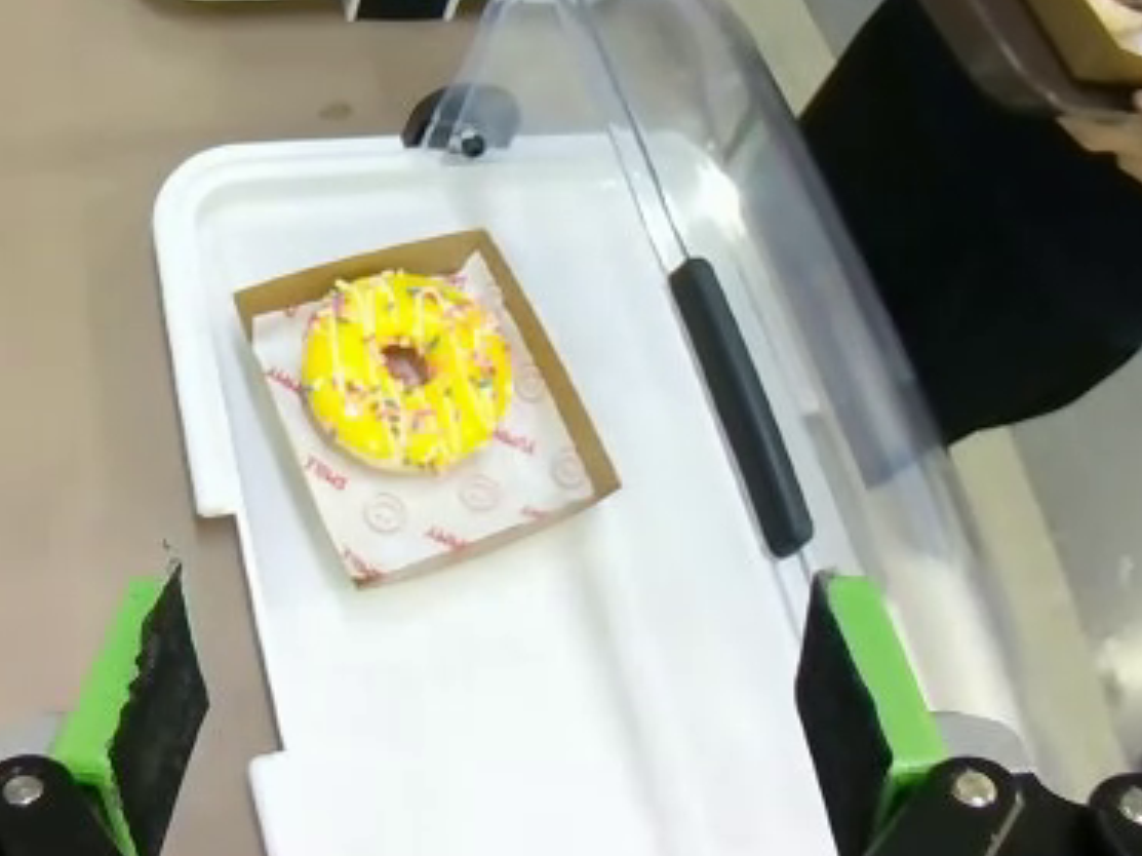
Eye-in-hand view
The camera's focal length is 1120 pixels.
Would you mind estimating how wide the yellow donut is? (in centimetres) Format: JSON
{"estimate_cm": 9.2}
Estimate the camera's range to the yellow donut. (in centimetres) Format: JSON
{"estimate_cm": 48.6}
